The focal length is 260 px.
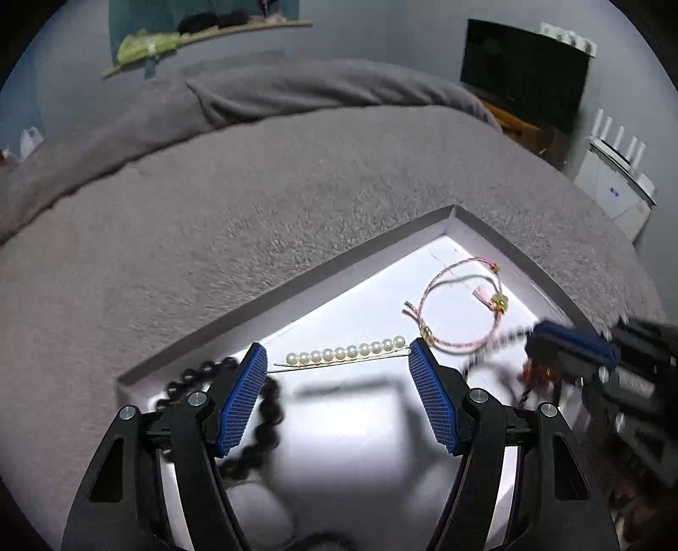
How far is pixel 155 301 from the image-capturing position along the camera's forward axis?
0.603 feet

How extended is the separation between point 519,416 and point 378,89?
25.33 inches

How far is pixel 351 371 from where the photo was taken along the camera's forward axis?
154mm

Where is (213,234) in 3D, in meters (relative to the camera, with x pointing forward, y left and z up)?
(0.232, 0.122, 0.045)

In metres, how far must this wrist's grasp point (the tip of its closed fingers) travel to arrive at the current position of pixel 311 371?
0.036

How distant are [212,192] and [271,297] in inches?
8.08

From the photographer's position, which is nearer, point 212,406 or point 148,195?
point 212,406

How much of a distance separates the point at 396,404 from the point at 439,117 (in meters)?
0.590

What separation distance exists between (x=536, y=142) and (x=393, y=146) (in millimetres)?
1072

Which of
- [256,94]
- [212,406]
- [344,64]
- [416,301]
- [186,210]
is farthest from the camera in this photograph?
[344,64]

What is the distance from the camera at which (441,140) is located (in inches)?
15.18

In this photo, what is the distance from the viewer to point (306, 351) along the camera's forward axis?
161 mm

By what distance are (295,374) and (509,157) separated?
0.509m

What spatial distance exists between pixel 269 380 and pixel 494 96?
5.049ft

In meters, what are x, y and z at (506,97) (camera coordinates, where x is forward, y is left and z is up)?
(0.867, -0.841, 0.920)

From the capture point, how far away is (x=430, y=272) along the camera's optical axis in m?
0.199

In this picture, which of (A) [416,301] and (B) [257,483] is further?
(A) [416,301]

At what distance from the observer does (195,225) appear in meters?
0.241

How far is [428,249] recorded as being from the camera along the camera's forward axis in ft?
0.696

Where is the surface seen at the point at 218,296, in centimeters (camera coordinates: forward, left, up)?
(18.8, 9.3, -1.3)

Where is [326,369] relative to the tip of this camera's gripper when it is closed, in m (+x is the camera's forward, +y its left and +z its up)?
(0.024, 0.007, -0.020)

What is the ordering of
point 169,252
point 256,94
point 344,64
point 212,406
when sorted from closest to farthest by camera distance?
1. point 212,406
2. point 169,252
3. point 256,94
4. point 344,64

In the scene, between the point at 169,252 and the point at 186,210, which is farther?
the point at 186,210

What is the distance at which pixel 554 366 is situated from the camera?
96 millimetres

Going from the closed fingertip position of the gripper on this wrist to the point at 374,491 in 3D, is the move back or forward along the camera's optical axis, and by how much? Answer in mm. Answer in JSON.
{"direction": "back", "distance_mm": 23}

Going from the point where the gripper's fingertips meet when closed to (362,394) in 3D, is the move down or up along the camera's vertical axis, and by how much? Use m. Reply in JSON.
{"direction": "down", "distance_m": 0.033}

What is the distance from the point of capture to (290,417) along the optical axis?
0.445 feet
